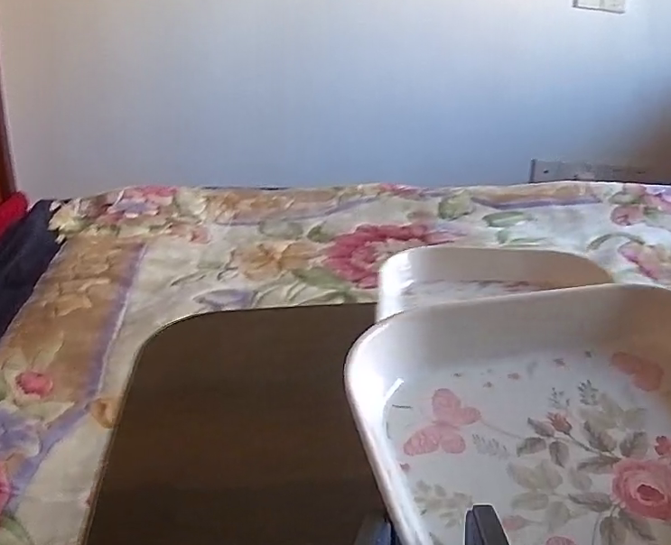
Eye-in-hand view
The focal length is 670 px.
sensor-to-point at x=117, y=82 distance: 1.97 metres
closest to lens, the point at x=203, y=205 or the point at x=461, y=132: The point at x=203, y=205
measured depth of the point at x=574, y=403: 0.19 metres
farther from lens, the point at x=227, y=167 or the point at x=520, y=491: The point at x=227, y=167
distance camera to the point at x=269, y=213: 1.30 metres
